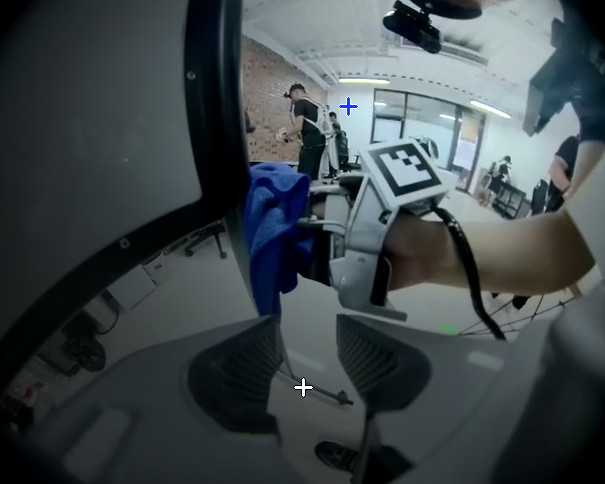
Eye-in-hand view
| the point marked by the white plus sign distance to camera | 0.54 metres |
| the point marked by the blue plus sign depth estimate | 3.38 metres |
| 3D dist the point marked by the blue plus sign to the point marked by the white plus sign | 5.23 metres |
